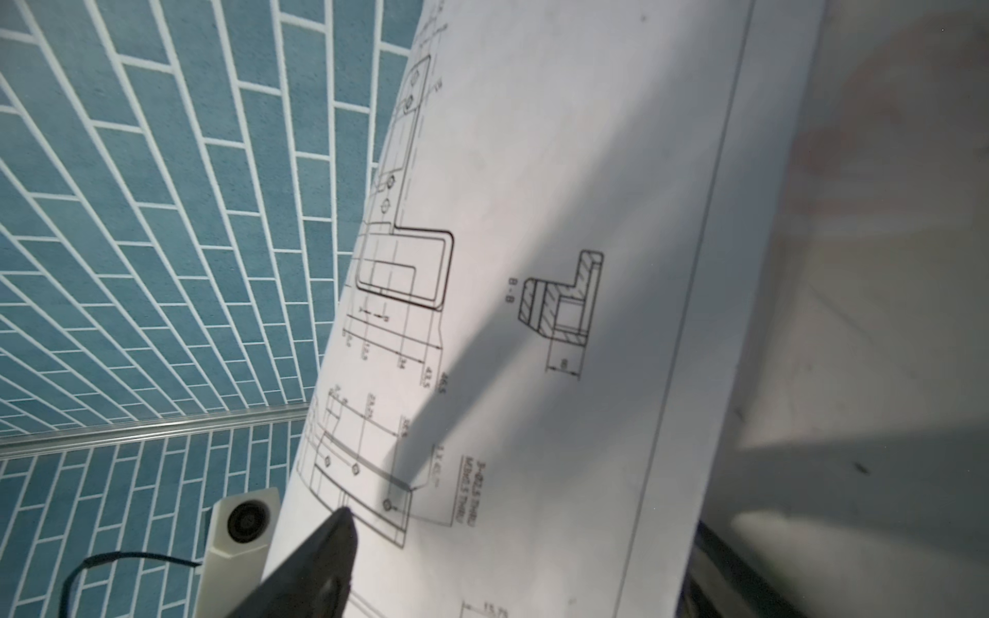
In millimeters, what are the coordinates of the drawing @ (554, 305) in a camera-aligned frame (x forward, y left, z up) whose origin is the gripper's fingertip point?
(-9, -14, 54)

